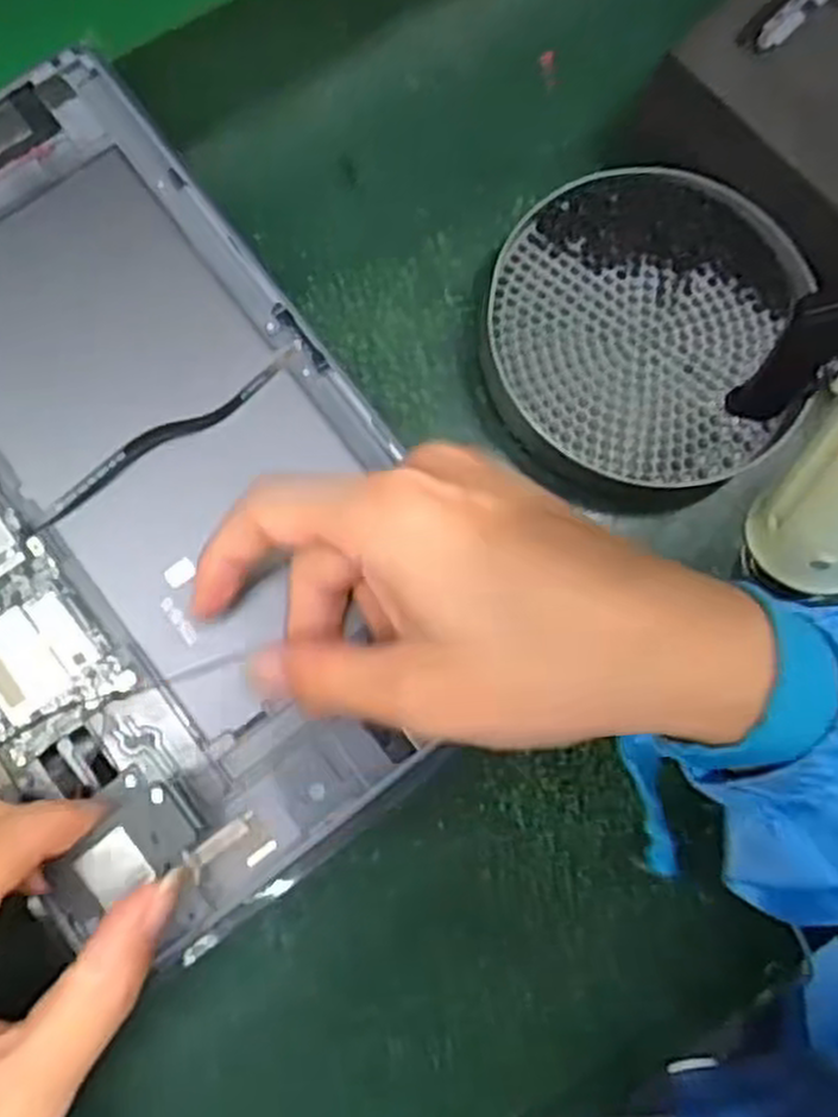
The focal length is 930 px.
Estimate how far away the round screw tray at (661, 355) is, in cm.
31.8
